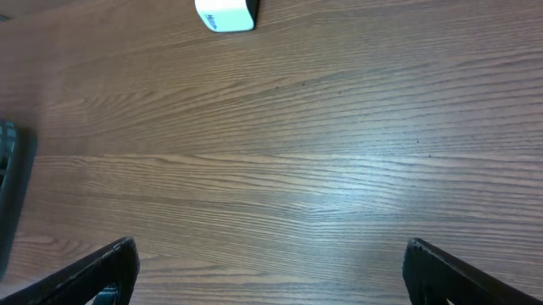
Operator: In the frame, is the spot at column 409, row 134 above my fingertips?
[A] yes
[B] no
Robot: [A]
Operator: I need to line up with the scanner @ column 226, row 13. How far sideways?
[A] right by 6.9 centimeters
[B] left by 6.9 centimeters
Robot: [B]
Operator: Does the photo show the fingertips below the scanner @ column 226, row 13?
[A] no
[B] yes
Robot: [B]
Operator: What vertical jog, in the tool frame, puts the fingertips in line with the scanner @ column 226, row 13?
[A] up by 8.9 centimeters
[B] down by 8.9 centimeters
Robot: [A]
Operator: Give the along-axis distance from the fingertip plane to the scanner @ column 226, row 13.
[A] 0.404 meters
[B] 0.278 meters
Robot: [A]
